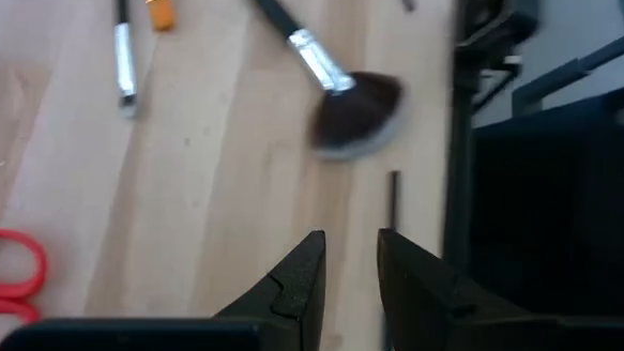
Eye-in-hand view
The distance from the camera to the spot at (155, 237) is 176 mm.
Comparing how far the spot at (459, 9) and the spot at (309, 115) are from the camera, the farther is the spot at (459, 9).
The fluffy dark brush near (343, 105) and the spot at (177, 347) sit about 189 mm from each other.
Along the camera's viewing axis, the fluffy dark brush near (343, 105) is 212 mm out.
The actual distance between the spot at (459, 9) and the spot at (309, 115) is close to 141 mm.
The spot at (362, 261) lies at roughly 199 mm from the camera.
